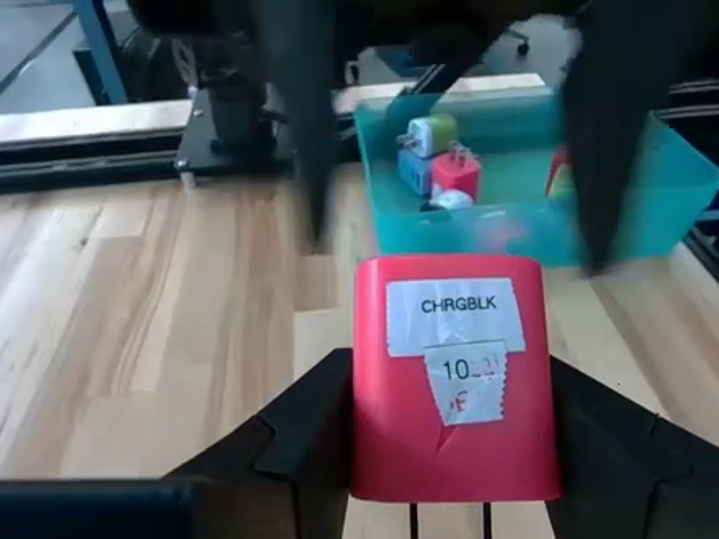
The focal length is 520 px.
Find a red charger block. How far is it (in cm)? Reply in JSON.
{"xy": [453, 422], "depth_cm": 7.7}
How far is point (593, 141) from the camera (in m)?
0.103
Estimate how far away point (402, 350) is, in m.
0.080
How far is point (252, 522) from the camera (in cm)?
5.1
